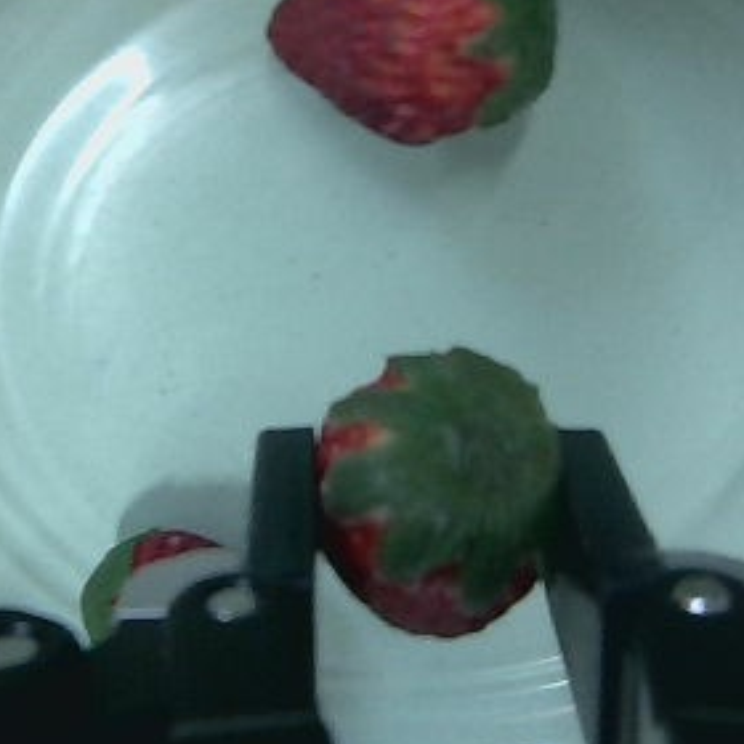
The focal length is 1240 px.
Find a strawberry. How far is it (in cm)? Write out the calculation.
Location: (439, 492)
Edge pixels: (428, 354), (456, 637)
Size in pixels = √((456 − 428)² + (637 − 354)²) = 284 px
True size ≈ 3.1 cm
Depth = focal length × true size / size in pixels = 1240 × 3.1 / 284 = 13.5 cm
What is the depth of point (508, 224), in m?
0.194
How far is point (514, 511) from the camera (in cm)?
13.2
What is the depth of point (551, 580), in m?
0.148
